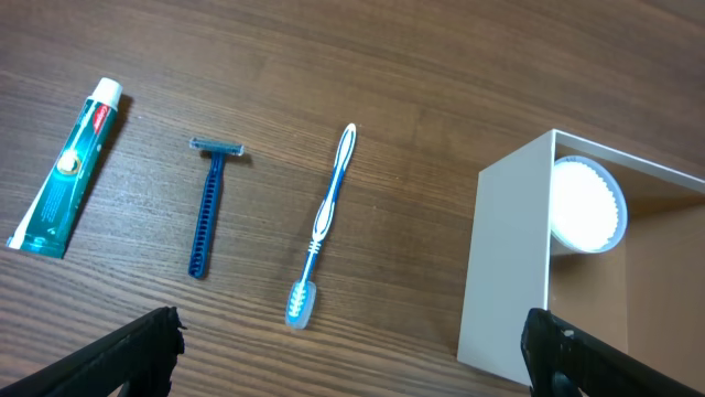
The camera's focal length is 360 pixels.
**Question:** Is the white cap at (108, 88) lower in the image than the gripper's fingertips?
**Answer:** No.

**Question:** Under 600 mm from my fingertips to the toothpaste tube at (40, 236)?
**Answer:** Yes

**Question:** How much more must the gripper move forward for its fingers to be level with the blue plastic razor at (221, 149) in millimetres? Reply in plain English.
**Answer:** Around 215 mm forward.

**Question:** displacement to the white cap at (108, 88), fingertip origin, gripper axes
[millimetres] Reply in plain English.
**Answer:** It needs 197 mm left, 27 mm up and 225 mm forward.

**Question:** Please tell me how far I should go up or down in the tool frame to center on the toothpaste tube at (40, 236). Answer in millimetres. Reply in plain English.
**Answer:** The up/down move of the end effector in its own frame that lines it up with the toothpaste tube at (40, 236) is 66 mm down.

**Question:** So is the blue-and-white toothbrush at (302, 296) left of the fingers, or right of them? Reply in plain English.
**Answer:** Left.

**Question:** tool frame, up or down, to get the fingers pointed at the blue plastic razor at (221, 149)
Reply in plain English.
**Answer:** In the gripper frame, the vertical direction toward the blue plastic razor at (221, 149) is down.

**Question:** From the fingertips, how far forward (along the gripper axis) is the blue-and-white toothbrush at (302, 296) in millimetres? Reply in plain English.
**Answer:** 145 mm.

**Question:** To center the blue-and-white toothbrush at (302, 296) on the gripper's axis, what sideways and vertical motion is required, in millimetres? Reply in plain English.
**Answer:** To line the gripper up with the blue-and-white toothbrush at (302, 296) in its own frame, it should move 39 mm left and 116 mm down.

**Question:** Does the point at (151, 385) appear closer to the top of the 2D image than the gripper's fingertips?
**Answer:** No.

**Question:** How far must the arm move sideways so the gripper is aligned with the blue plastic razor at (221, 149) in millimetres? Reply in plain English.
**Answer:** From here, 109 mm left.

